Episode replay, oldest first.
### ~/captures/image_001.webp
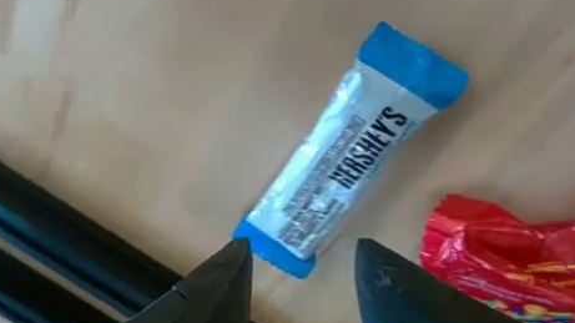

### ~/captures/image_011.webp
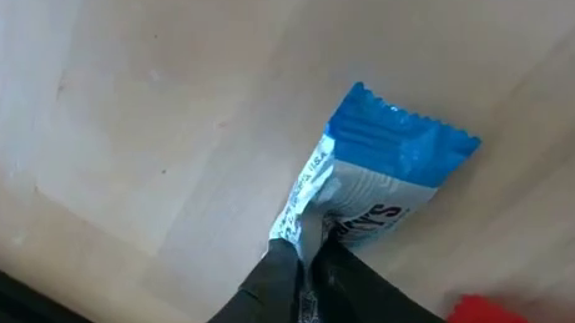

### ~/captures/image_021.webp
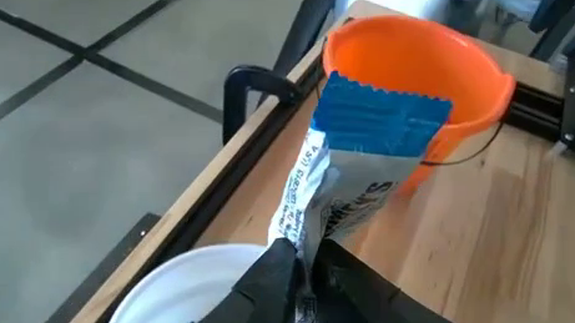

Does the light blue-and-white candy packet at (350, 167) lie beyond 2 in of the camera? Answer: Yes.
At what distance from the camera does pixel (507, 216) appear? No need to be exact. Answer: 18 in.
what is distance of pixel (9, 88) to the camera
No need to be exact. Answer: 68 in.
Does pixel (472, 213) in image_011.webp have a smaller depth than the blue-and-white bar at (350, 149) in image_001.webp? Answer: Yes.
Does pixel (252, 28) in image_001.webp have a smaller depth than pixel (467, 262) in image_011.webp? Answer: No.
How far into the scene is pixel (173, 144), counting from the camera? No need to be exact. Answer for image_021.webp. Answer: 64 in.
